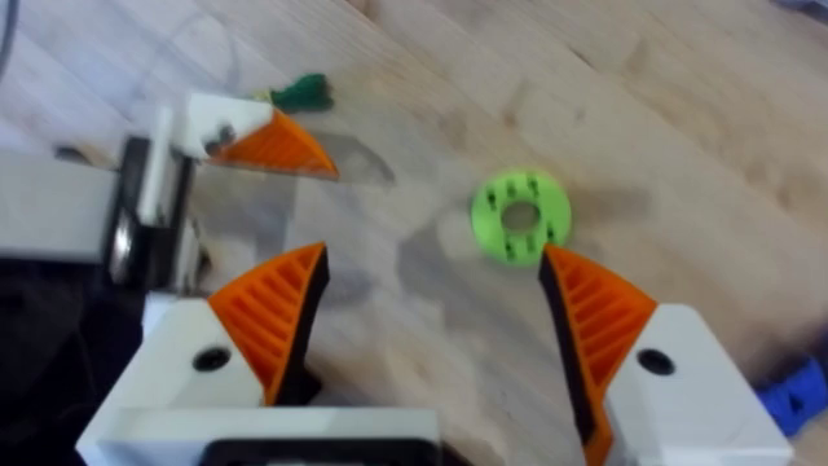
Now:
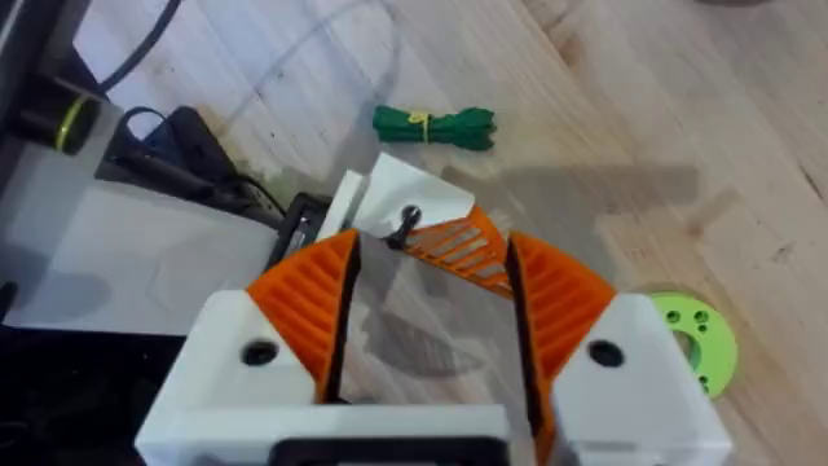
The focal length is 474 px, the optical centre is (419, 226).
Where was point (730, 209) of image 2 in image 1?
[529, 95]
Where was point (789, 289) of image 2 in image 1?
[594, 144]
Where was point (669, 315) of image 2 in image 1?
[509, 191]
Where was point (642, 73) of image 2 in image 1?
[429, 9]
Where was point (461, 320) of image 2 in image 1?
[354, 257]
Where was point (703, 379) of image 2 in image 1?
[550, 234]
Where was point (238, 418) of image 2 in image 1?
on the gripper
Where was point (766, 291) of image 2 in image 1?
[578, 152]
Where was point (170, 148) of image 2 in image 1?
hidden
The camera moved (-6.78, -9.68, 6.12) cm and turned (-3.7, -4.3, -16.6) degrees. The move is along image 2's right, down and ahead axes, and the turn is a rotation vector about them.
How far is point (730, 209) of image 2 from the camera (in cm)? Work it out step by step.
Same point in image 1: (529, 95)
Lens distortion: small
Corrected for the turn = (529, 95) rotated by (3.7, 4.3, 16.6) degrees = (608, 102)
Disparity in x = 608 - 730 = -122 px
Pixels from centre = 608 - 419 = 189 px
Depth = (focal length × move right - pixels from centre × move ahead) / disparity = (474 × (-6.78) - 189 × 6.12) / (-122) = (-3213.72 - 1156.68) / (-122) = -4370.4 / (-122) = 35.8 cm
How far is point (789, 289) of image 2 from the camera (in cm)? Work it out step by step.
Same point in image 1: (594, 144)
Lens distortion: small
Corrected for the turn = (594, 144) rotated by (3.7, 4.3, 16.6) degrees = (659, 171)
Disparity in x = 659 - 789 = -130 px
Pixels from centre = 659 - 419 = 240 px
Depth = (focal length × move right - pixels from centre × move ahead) / disparity = (474 × (-6.78) - 240 × 6.12) / (-130) = (-3213.72 - 1468.8) / (-130) = -4682.52 / (-130) = 36.0 cm
